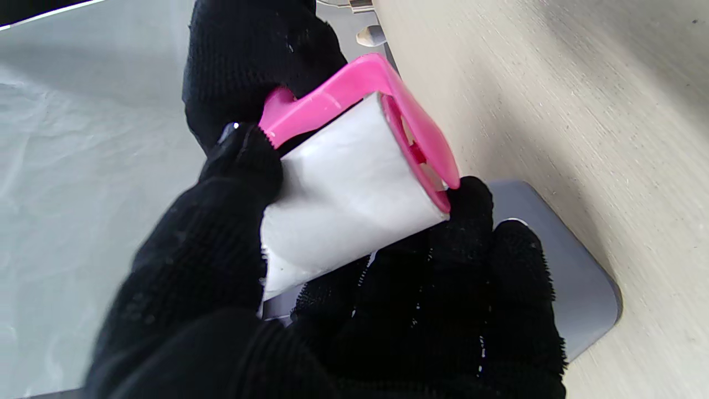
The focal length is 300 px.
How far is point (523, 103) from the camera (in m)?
0.267
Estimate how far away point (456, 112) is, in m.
0.411
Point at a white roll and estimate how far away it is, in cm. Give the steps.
Position in the image: (353, 205)
Edge pixels: (304, 142), (356, 258)
Size in pixels = √((356 - 304)² + (258 - 142)²) = 127 px
Real size ≈ 4.4 cm
Depth = focal length · real size / size in pixels = 300 · 4.4 / 127 = 10.4 cm
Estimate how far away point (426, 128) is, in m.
0.098
